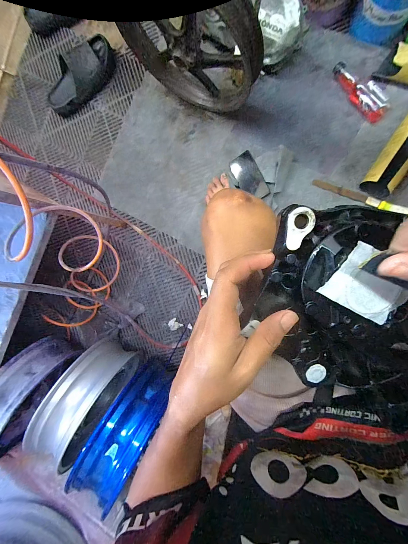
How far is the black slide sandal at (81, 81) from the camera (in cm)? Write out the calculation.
Edges: (48, 103), (113, 49)
True size parallel to the image plane ≈ 28.6 cm
Apparent size = √((113 - 48)² + (103 - 49)²) = 85 px
Focal length ≈ 230 px
Depth = focal length × true size / apparent size = 230 × 28.6 / 85 = 77.4 cm
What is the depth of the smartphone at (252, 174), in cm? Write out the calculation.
Edges: (240, 154), (262, 198)
True size parallel to the image plane ≈ 15.6 cm
Apparent size = √((262 - 240)² + (198 - 154)²) = 49 px
Depth = focal length × true size / apparent size = 230 × 15.6 / 49 = 73.2 cm
